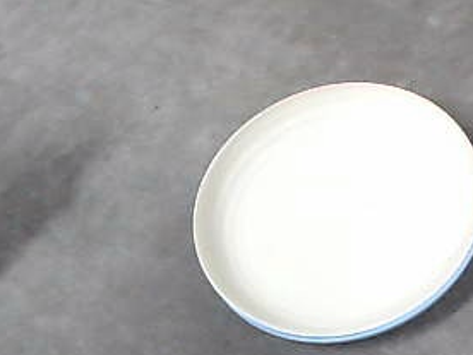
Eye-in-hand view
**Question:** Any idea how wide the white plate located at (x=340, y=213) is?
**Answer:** 20.1 centimetres

